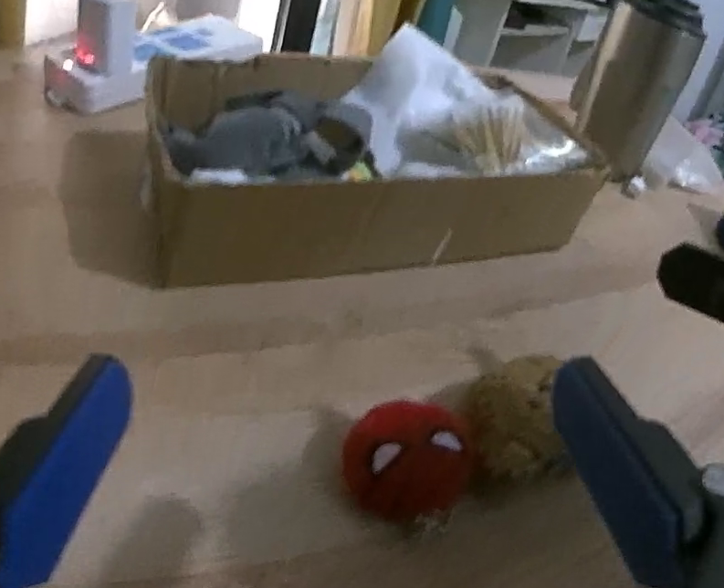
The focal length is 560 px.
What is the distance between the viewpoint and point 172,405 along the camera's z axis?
215 mm

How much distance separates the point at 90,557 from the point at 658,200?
49.9 cm

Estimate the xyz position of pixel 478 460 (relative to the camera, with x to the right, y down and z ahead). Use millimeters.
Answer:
(50, 72, 230)

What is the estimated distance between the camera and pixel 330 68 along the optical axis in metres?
0.331

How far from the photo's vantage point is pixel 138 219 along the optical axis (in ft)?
0.942

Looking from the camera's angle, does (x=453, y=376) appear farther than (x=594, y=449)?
Yes

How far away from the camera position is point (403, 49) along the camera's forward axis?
1.094 feet

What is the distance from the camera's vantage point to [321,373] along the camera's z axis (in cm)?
24.8

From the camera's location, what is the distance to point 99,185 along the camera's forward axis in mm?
298

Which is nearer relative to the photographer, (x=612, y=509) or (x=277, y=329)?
(x=612, y=509)

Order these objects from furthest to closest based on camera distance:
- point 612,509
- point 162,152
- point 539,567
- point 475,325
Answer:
point 475,325 > point 162,152 > point 539,567 > point 612,509

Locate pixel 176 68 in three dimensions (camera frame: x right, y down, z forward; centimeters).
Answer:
(-10.7, -12.7, 29.0)

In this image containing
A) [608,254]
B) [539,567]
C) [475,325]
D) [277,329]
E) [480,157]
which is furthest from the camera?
[608,254]

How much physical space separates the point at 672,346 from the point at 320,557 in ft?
0.826

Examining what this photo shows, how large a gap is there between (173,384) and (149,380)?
1.1 cm

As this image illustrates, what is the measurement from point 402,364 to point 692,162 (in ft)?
1.290

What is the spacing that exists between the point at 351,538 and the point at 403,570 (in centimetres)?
2.3

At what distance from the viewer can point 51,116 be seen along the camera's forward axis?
0.335 m

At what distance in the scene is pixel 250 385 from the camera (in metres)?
0.233

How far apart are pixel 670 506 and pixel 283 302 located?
0.220m

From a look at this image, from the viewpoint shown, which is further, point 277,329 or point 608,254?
point 608,254

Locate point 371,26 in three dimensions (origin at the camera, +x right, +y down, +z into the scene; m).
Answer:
(0.021, -0.512, 0.993)

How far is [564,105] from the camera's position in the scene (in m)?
0.578
